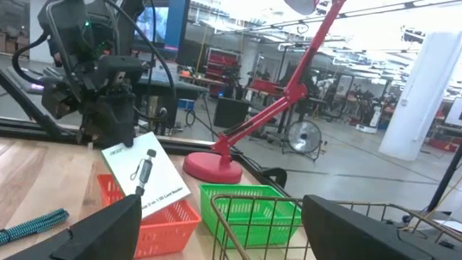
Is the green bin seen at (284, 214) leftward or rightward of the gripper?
Right, judging by the image.
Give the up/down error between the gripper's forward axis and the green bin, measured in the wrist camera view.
You need 0.203 metres down.
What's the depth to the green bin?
The camera is 0.475 metres from the green bin.
